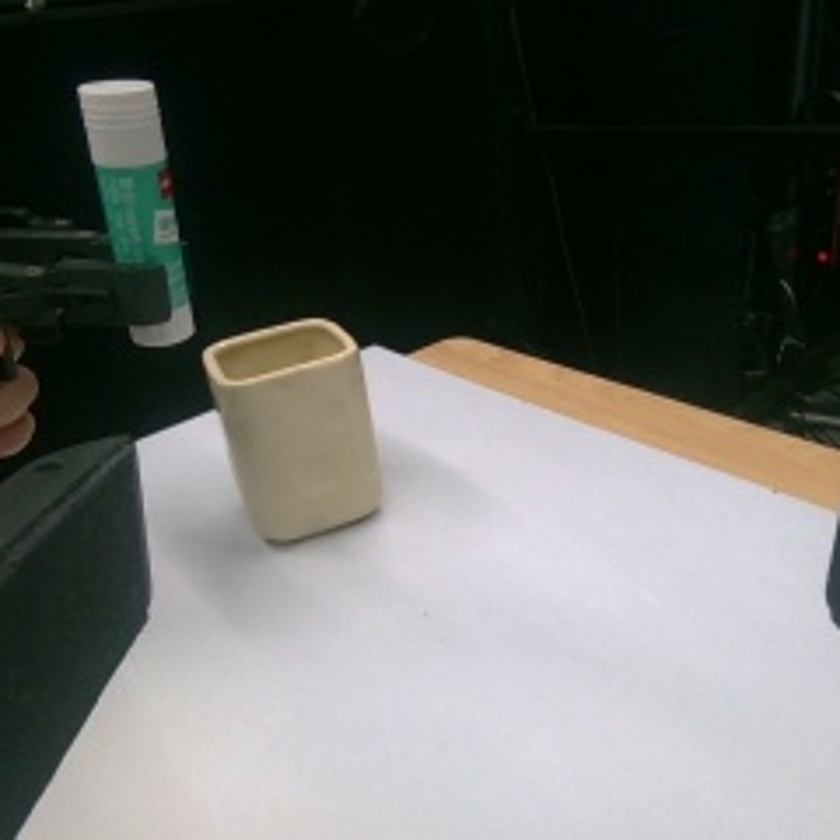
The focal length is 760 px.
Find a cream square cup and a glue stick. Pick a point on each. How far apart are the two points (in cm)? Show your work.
Cream square cup: at (295, 432), depth: about 41.8 cm
Glue stick: at (134, 194), depth: about 27.4 cm
Gap in the image plane: about 9.6 cm
Depth gap = 41.8 - 27.4 = 14.4 cm
Distance = sqrt(gap in the image plane^2 + depth gap^2) = sqrt(9.6^2 + 14.4^2) = 17.3 cm
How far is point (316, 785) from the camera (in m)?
0.298
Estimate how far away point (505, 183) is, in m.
1.374
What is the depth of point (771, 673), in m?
0.321
